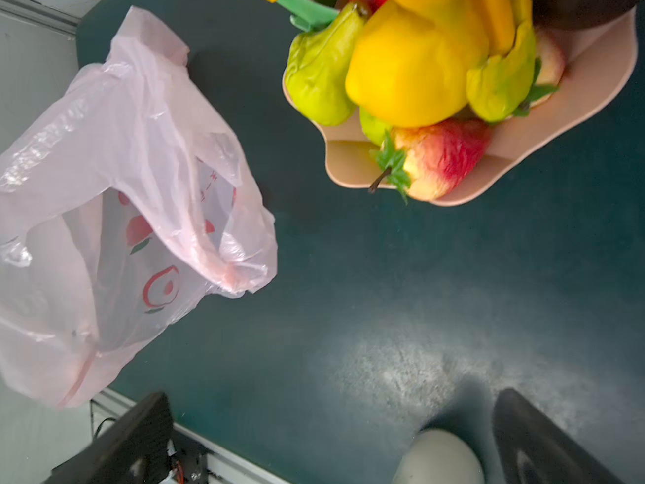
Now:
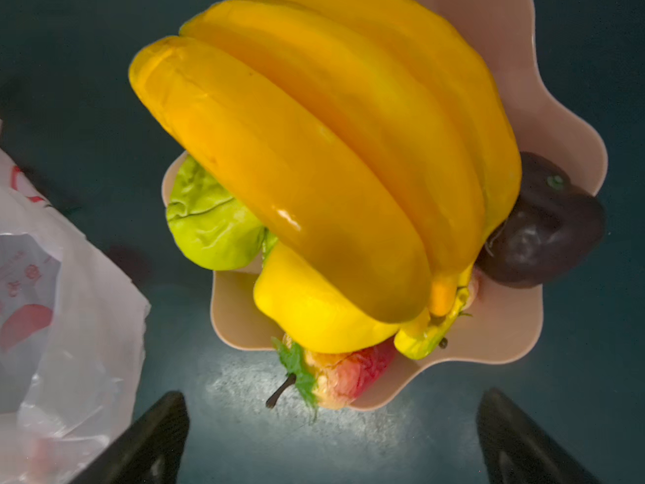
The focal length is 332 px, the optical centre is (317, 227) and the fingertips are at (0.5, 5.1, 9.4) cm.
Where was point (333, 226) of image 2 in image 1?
out of view
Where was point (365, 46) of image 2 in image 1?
out of view
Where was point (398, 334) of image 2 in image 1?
[467, 77]
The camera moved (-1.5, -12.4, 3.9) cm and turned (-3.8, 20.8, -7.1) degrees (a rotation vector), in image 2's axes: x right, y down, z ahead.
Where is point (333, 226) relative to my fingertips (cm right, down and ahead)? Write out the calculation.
Same point in image 1: out of view, so can't triangulate
Estimated depth ≈ 9.2 cm
Right of the camera = (x - centre x) × depth / focal length = (333 - 317) × 9.2 / 332 = 0.4 cm
Down from the camera = (y - centre y) × depth / focal length = (226 - 227) × 9.2 / 332 = 0.0 cm
Offset = (right, down, depth) - fingertips = (0.4, 0.0, 9.2) - (0.5, 5.1, 9.4) = (-0.1, -5.1, -0.2) cm
Between the fingers? no
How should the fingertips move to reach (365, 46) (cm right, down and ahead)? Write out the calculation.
Same point in image 1: out of view, so can't triangulate
Estimated depth ≈ 10.8 cm
Right of the camera ≈ 1.6 cm
Down from the camera ≈ -5.5 cm
Offset = (right, down, depth) - fingertips = (1.6, -5.5, 10.8) - (0.5, 5.1, 9.4) = (1.1, -10.6, 1.4) cm
Between the fingers? no
